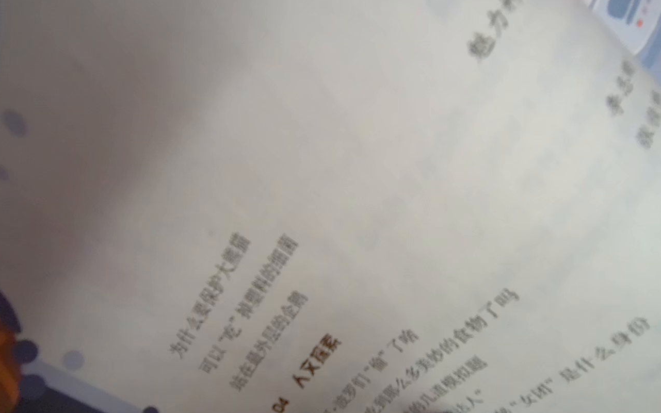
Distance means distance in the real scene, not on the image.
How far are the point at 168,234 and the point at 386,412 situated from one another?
0.069 meters

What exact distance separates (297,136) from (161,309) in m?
0.053

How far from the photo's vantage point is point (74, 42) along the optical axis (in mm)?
80

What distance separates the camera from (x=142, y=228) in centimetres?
8.6

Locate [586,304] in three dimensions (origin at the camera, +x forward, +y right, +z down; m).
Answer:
(0.069, 0.057, 0.021)

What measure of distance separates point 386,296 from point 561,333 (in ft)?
0.138

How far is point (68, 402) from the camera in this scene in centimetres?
9.1

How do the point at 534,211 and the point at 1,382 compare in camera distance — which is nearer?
the point at 534,211

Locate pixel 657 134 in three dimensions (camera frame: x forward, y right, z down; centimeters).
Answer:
(6.2, 6.5, -1.4)

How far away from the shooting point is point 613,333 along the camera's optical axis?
0.069 m

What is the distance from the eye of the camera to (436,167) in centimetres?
6.8

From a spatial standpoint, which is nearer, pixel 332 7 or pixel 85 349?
pixel 332 7

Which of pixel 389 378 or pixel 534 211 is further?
pixel 389 378

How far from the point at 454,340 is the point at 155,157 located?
7.9 centimetres

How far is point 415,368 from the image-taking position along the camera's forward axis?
8.4 cm

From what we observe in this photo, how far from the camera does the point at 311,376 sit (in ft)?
0.291

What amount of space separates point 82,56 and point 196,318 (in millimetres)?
57

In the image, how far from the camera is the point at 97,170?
0.275ft

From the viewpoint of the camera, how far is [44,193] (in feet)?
0.281

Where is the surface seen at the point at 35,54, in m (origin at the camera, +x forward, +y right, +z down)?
(0.082, -0.058, -0.028)
